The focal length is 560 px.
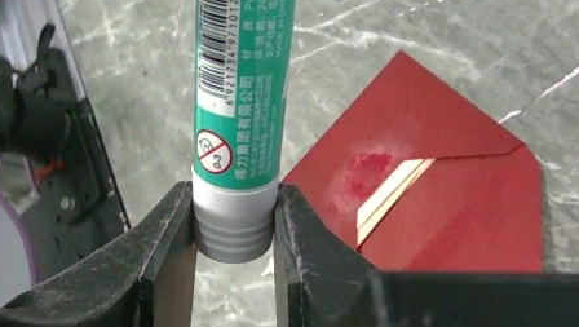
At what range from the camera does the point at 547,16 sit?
0.37 metres

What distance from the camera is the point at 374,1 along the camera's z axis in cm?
43.3

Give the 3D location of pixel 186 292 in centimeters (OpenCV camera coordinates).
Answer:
(-2.3, 2.8, 12.5)

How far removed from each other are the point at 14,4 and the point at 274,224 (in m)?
0.65

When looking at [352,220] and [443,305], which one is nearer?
[443,305]

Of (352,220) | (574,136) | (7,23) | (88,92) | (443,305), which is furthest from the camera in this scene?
(7,23)

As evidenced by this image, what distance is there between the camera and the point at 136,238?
0.339 ft

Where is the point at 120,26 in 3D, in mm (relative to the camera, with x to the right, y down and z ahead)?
(-175, -142, 563)

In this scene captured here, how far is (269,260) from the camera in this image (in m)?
0.43

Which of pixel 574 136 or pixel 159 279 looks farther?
pixel 574 136

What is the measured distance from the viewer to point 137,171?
1.682 ft

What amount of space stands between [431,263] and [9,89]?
384 millimetres

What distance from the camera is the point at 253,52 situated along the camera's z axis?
0.333 feet

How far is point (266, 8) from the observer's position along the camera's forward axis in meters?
0.10

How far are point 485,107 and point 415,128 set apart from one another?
0.157 feet

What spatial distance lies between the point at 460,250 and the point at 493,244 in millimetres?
20

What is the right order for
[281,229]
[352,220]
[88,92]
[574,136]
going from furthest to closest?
1. [88,92]
2. [352,220]
3. [574,136]
4. [281,229]

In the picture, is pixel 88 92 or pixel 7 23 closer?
pixel 88 92

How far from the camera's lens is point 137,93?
1.750ft

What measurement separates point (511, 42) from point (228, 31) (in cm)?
32.9

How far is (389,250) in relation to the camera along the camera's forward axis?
0.39 metres

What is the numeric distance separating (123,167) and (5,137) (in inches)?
4.18

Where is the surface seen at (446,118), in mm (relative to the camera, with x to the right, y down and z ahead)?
(107, -31, 388)
